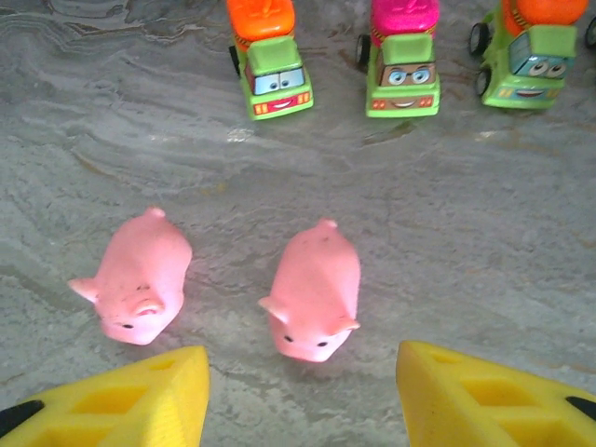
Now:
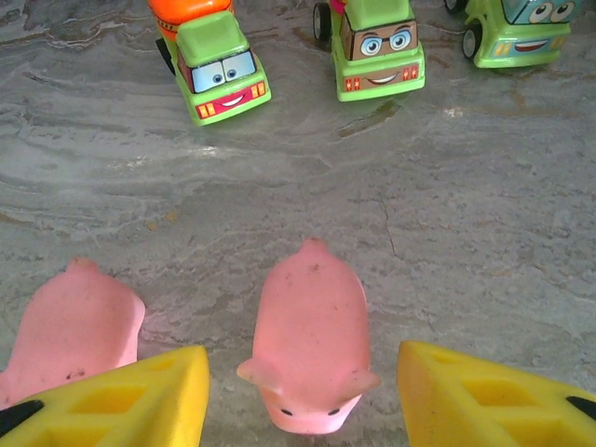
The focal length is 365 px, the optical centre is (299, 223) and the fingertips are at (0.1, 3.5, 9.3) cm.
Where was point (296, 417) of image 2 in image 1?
[294, 344]
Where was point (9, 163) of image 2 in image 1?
[102, 128]
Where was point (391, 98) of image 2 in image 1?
[409, 119]
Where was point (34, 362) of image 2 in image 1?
[116, 275]
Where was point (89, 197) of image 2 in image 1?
[159, 163]
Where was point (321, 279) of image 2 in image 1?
[329, 248]
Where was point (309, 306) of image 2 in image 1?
[317, 266]
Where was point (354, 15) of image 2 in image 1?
[386, 53]
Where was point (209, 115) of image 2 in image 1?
[262, 112]
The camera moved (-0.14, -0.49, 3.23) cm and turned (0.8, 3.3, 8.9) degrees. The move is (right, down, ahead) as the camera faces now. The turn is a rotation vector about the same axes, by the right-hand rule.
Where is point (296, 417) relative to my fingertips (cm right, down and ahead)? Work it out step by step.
Same point in image 1: (294, 344)
Lens distortion: small
Without the rotation = (294, 344) rotated by (-0.8, -3.3, -8.9) degrees = (292, 351)
Parallax in y = 351 − 417 = -66 px
Pixels from centre = 351 − 223 = 128 px
Depth = (focal length × move down − pixels from centre × move ahead) ÷ parallax = (365 × (-0.49) − 128 × 3.23) ÷ (-66) = (-178.85 − 413.44) ÷ (-66) = -592.29 ÷ (-66) = 9.0 cm
Right of the camera = (x − centre x) × depth ÷ focal length = (296 − 299) × 9.0 ÷ 365 = -0.1 cm
Down from the camera = (y − centre y) × depth ÷ focal length = (417 − 223) × 9.0 ÷ 365 = 4.8 cm
Offset = (right, down, depth) − fingertips = (-0.1, 4.8, 9.0) − (0.1, 3.5, 9.3) = (-0.2, 1.3, -0.3) cm
If I closed now, would that point be between the fingertips? yes
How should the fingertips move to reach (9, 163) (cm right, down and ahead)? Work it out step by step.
Same point in image 1: (102, 128)
Lens distortion: small
Without the rotation = (102, 128) rotated by (-0.8, -3.3, -8.9) degrees = (62, 164)
Parallax in x = 62 − 9 = 53 px
Pixels from centre = 62 − 299 = -237 px
Depth = (focal length × move right − pixels from centre × move ahead) ÷ parallax = (365 × (-0.14) − (-237) × 3.23) ÷ 53 = (-51.1 − (-765.51)) ÷ 53 = 714.41 ÷ 53 = 13.5 cm
Right of the camera ≈ -10.9 cm
Down from the camera ≈ -2.3 cm
Offset = (right, down, depth) − fingertips = (-10.9, -2.3, 13.5) − (0.1, 3.5, 9.3) = (-11.0, -5.8, 4.2) cm
If I closed now, would that point be between the fingertips? no
